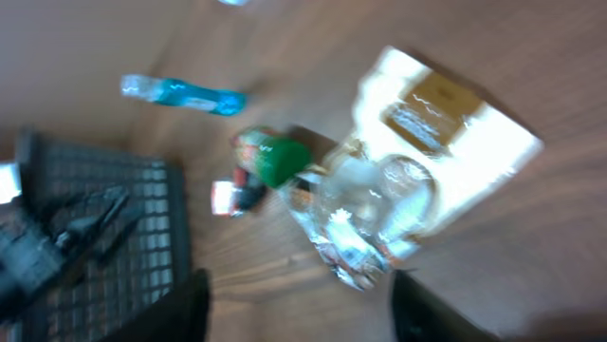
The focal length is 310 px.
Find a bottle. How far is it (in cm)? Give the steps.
Location: (167, 91)
Opposite edges: (122, 83), (244, 105)
Size in the image = sqrt((244 - 122)**2 + (105 - 83)**2) = 124 px
Real size ~ 18.5 cm
Distance = focal length * real size / size in the image = 310 * 18.5 / 124 = 46.2 cm
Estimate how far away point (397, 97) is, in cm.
30.1
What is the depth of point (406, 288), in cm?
8.1
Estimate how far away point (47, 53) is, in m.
0.722
